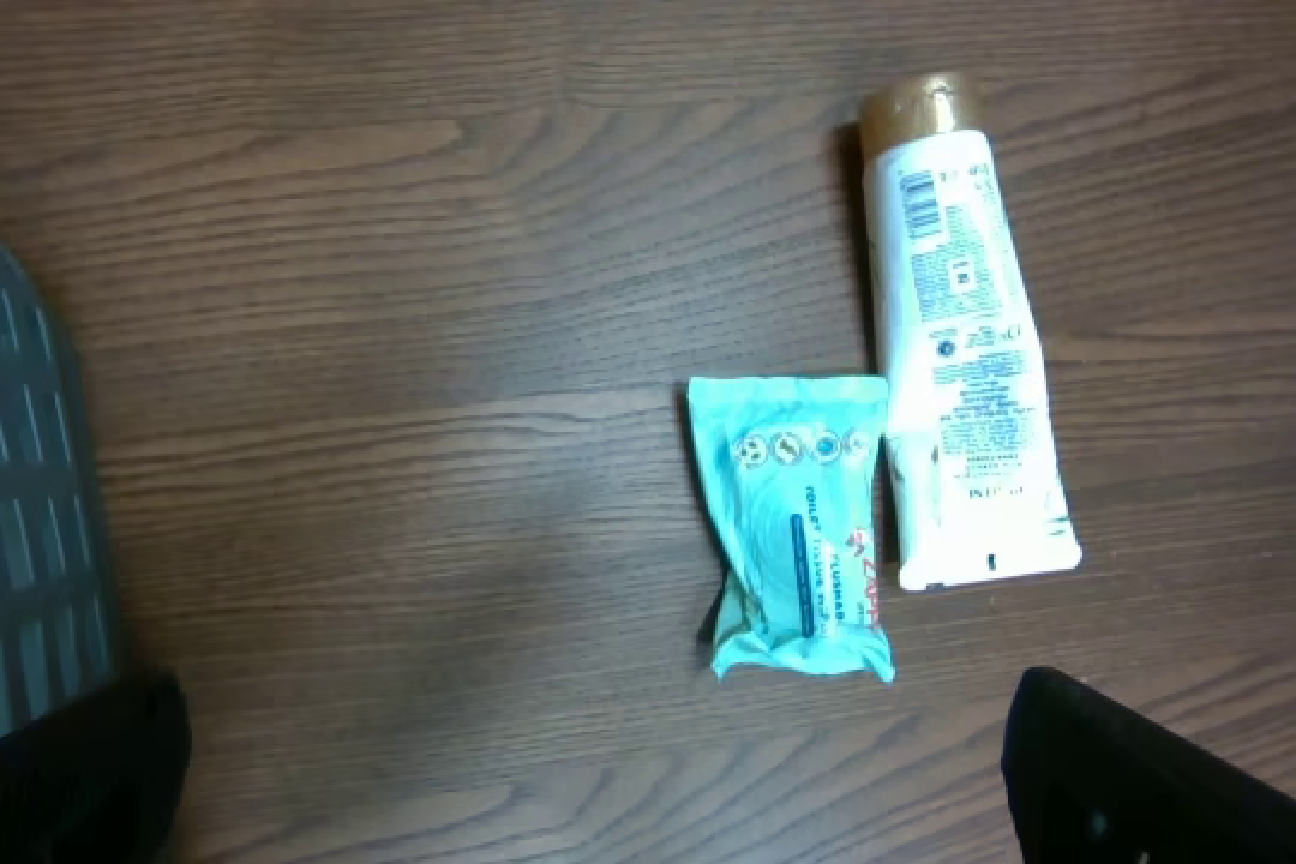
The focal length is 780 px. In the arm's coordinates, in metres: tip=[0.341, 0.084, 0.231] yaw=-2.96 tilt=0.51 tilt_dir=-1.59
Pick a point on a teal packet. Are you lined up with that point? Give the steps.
Teal packet: pixel (786, 430)
Spot straight below the gripper: (520, 538)
Error right in the picture: about 0.109 m
Error up in the picture: about 0.046 m
Picture right, in the arm's axes = (cos(yaw), sin(yaw)) = (cos(-2.96), sin(-2.96)) = (-0.984, -0.181)
Picture up, in the arm's axes = (-sin(yaw), cos(yaw)) = (0.181, -0.984)
Move = error right * picture right + error up * picture up = 0.109 * (-0.984, -0.181) + 0.046 * (0.181, -0.984) = (-0.099, -0.065) m
Target = tip + move = (0.341, 0.084) + (-0.099, -0.065) = (0.242, 0.019) m
Length of the move = sqrt((-0.099)^2 + (-0.065)^2) = 0.118 m
Lined up (within 0.02 m)? 0.118 >= 0.02, so no
